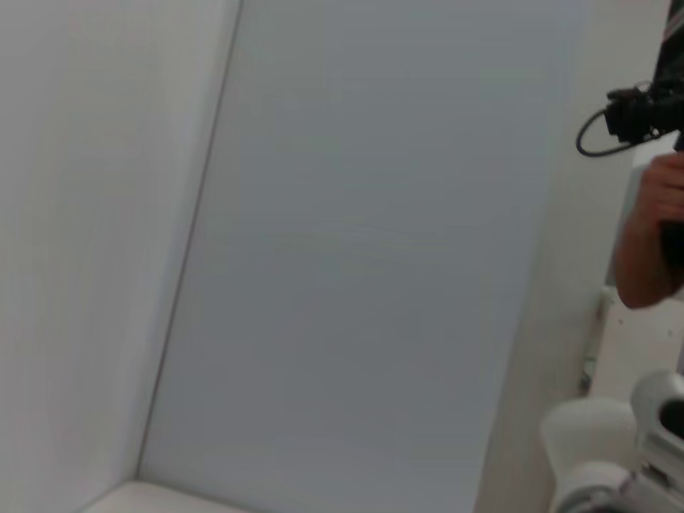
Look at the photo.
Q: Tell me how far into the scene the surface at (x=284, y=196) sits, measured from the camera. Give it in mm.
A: Somewhere near 720mm.
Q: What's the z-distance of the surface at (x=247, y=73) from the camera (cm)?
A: Its depth is about 72.7cm.
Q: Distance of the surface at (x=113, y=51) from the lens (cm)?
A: 51.0cm or so.
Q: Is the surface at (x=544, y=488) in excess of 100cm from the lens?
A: Yep.
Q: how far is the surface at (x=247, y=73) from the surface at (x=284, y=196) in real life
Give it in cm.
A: Just about 14.3cm.
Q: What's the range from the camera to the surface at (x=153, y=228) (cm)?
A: Approximately 64.9cm.
